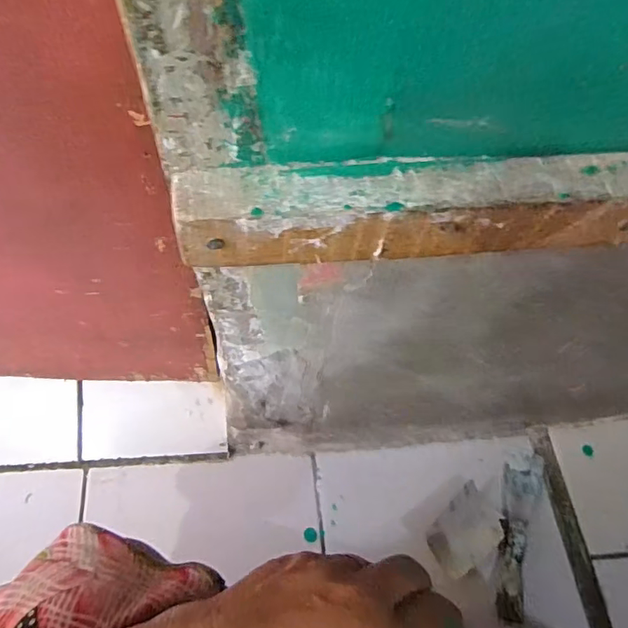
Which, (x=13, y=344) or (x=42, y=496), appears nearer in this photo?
(x=13, y=344)

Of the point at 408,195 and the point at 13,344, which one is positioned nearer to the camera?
the point at 408,195

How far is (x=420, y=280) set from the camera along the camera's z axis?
1.164ft

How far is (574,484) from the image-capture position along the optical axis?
0.718m

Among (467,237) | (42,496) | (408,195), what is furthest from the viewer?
(42,496)

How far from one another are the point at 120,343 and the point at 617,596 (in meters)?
0.658

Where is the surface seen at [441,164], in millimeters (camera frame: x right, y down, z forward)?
(58, -69, 240)

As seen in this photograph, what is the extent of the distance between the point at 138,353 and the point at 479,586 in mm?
500

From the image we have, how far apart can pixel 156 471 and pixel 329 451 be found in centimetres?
23.4

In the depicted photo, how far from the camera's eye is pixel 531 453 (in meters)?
0.733

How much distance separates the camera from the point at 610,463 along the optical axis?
2.370 ft

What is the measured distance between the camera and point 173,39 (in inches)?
6.60

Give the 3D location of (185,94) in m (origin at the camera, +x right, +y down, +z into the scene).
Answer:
(-0.050, -0.084, 0.189)

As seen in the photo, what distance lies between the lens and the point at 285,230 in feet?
0.750

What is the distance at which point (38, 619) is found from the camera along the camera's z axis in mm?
271

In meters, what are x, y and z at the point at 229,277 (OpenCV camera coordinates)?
(-0.053, -0.023, 0.311)

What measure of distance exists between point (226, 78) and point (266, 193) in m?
0.052

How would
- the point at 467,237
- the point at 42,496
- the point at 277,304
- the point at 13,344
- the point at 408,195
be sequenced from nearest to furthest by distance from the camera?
the point at 408,195 < the point at 467,237 < the point at 277,304 < the point at 13,344 < the point at 42,496

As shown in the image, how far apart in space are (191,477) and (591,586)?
0.510m

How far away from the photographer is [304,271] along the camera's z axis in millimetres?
321

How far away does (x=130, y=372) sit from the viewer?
61.5 cm

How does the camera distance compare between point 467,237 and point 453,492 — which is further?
point 453,492

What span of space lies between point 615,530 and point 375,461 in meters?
0.304
